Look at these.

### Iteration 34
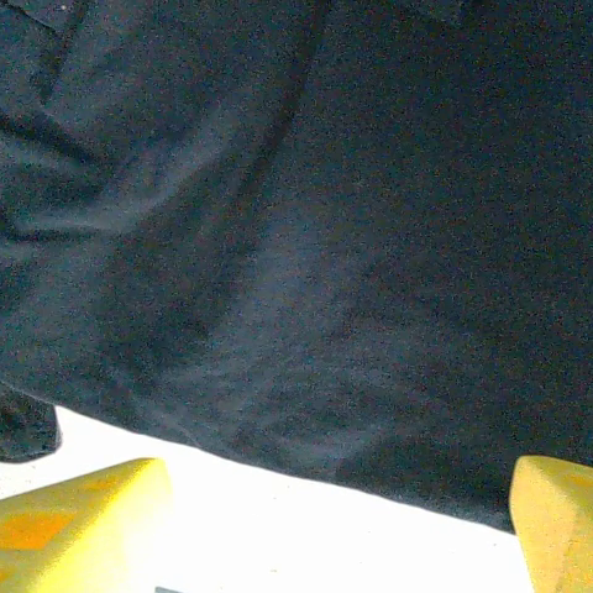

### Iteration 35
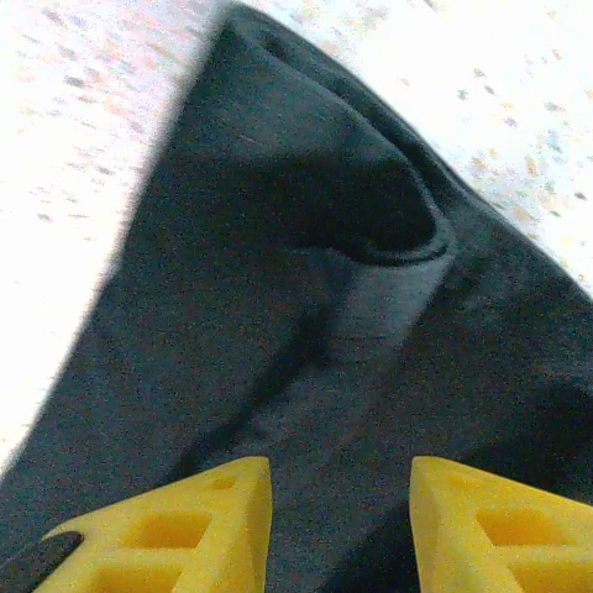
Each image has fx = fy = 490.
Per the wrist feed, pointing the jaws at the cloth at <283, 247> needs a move up.
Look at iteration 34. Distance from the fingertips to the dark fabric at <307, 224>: 14.5 centimeters.
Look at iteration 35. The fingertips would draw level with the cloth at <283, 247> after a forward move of 5.1 centimeters.
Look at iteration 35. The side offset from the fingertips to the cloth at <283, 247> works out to 1.5 centimeters to the left.
